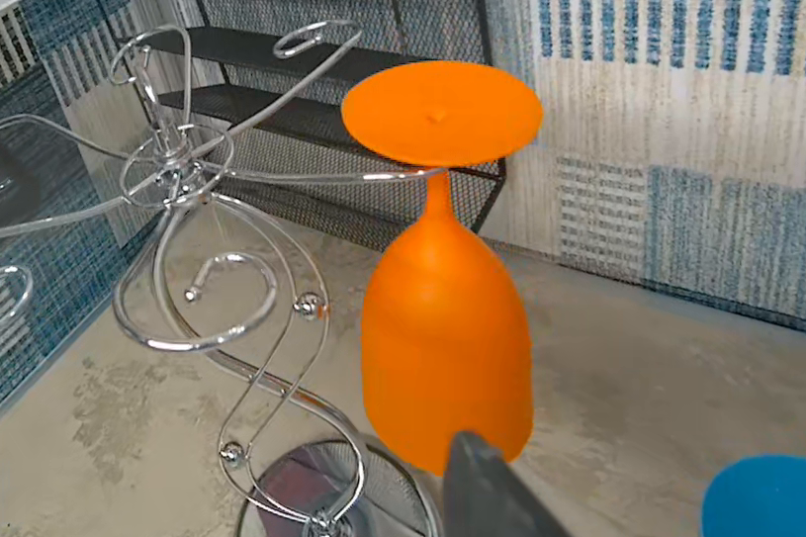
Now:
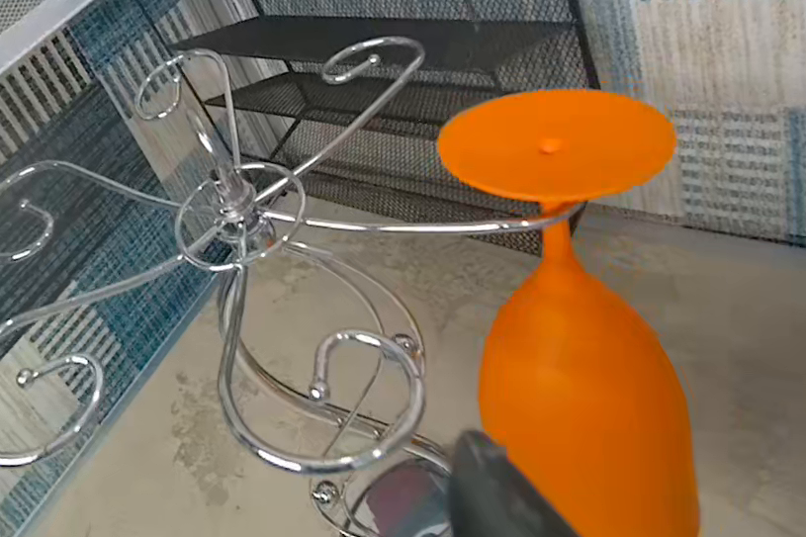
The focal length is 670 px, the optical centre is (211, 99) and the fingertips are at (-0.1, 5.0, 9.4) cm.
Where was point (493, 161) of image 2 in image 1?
[390, 125]
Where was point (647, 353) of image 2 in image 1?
[504, 297]
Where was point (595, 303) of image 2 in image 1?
[465, 247]
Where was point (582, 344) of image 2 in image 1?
[450, 283]
